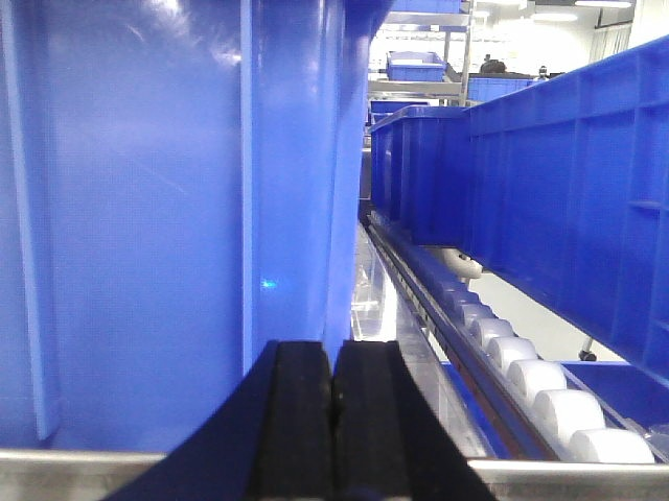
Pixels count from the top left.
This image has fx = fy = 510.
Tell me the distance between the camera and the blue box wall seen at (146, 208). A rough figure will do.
Roughly 7 in.
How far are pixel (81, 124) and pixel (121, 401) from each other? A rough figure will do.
Roughly 4 in.
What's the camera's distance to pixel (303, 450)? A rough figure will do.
Roughly 3 in.
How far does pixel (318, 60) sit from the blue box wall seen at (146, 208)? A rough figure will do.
Roughly 3 in.
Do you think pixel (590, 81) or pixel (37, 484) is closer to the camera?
Pixel (37, 484).
